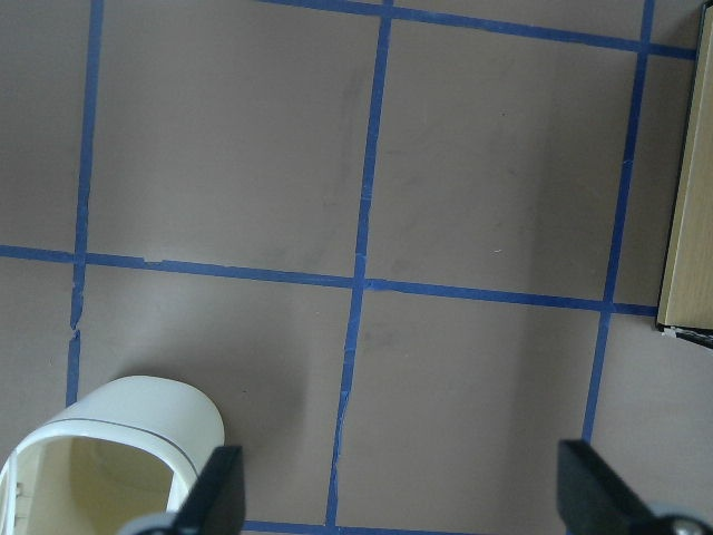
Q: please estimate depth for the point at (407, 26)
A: about 44.6 cm
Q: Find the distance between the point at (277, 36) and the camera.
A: about 43.9 cm
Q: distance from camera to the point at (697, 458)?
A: about 50.8 cm
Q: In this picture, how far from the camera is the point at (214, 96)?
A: about 44.1 cm
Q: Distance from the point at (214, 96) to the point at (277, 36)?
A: about 7.5 cm
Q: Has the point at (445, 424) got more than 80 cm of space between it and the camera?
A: no
